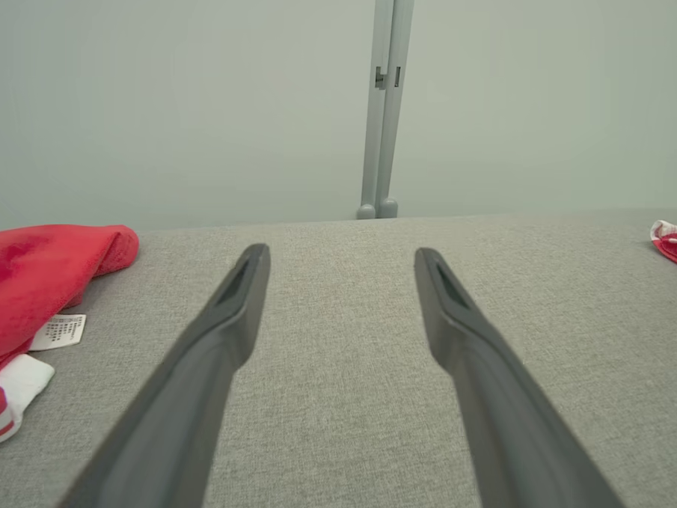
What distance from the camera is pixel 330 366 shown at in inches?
8.89

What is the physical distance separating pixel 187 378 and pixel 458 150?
75.6 centimetres

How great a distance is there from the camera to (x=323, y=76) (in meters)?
0.590

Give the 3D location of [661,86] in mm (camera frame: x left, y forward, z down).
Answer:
(-696, 755, -360)

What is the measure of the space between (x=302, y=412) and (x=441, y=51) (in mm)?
641

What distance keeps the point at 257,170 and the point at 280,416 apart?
523 millimetres

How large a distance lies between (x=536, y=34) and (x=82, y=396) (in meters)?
0.822

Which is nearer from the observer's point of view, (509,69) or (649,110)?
(509,69)

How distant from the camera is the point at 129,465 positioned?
0.052 meters

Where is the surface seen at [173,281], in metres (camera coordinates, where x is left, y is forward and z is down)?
(0.133, 0.292, 0.022)

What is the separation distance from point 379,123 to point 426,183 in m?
0.174

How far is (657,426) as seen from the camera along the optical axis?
0.203 meters

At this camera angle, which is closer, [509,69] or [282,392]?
[282,392]

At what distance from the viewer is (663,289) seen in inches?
12.35

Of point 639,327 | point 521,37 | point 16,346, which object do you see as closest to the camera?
point 16,346

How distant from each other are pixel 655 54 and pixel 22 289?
3.512 ft

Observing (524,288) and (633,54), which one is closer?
(524,288)

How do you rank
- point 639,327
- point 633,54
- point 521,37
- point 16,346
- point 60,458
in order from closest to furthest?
point 60,458, point 16,346, point 639,327, point 521,37, point 633,54

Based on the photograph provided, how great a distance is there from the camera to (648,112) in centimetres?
78.6

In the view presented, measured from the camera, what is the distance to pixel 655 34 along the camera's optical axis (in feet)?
2.264

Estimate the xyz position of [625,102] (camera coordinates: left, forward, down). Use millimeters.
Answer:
(-612, 759, -323)

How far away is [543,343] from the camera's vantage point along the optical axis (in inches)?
9.85

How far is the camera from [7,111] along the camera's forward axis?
514 mm
